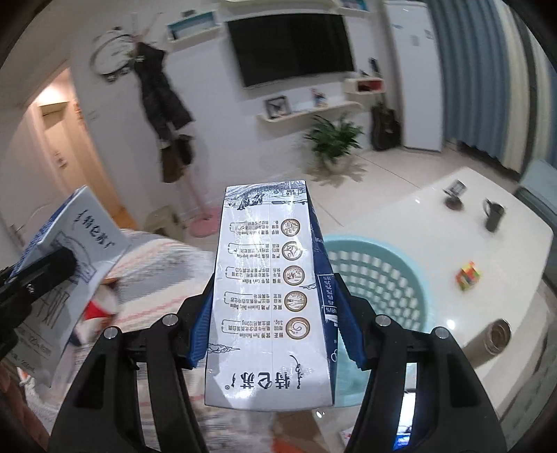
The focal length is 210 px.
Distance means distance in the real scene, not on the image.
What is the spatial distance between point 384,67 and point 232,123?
69.22 inches

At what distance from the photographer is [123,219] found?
2.365 m

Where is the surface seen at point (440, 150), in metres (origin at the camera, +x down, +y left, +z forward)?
(-0.828, -1.767, 1.740)

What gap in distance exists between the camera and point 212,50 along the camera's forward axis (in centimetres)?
116.0

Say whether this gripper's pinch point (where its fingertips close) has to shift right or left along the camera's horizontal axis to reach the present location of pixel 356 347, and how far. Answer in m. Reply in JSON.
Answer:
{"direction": "right", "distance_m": 0.029}

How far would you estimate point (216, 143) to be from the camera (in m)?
1.593

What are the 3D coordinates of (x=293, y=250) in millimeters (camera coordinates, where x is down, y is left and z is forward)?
(13, -8, 113)

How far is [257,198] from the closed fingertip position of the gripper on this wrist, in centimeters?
5.5

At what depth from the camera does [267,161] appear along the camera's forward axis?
6.008 ft

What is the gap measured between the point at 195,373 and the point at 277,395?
0.142 metres

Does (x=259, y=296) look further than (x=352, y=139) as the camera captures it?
No

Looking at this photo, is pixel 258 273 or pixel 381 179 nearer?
pixel 258 273

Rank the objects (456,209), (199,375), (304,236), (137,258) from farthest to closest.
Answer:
(456,209)
(137,258)
(199,375)
(304,236)

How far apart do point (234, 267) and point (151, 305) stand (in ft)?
0.683

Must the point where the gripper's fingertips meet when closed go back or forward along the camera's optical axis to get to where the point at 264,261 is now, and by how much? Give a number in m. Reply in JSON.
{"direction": "back", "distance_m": 0.019}

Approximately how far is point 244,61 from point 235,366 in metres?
1.771

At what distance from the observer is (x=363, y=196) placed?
4.918ft

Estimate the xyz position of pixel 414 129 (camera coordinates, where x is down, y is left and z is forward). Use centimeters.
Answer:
(-102.6, -143.4, 176.5)

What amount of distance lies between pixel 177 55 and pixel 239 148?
967 mm

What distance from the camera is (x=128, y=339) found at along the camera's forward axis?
6.1 cm

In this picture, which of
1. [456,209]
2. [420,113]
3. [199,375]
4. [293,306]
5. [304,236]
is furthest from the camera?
[420,113]

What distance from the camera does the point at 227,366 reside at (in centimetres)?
7.8

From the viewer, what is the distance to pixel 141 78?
2.718 feet

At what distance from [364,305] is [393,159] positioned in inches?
86.71

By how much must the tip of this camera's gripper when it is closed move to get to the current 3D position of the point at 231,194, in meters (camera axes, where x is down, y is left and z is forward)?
(-0.057, 0.031, 0.005)

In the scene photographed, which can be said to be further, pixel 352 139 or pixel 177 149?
pixel 352 139

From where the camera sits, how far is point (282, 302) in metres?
0.098
